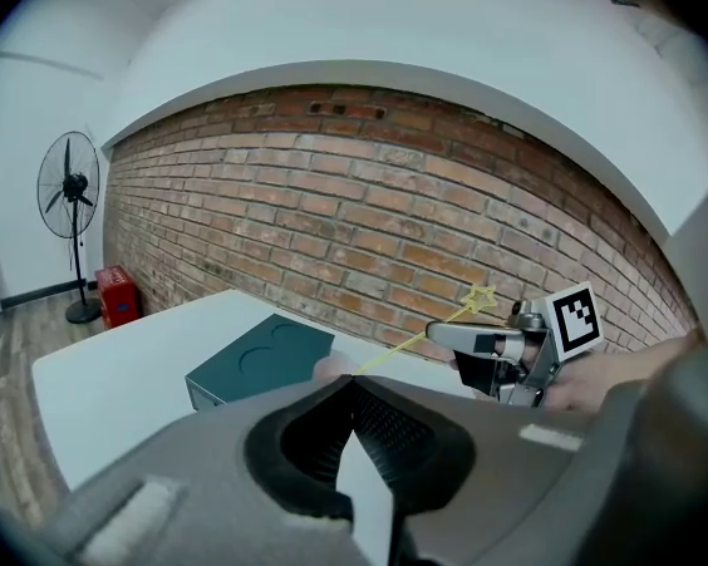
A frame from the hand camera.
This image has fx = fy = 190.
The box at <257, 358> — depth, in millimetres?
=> Approximately 259 mm.
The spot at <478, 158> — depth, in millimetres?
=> Approximately 386 mm.
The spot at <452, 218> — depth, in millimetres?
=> Approximately 431 mm.
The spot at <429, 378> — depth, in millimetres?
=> Approximately 433 mm.
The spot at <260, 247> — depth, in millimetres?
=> Approximately 549 mm.
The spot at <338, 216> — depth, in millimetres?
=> Approximately 486 mm.
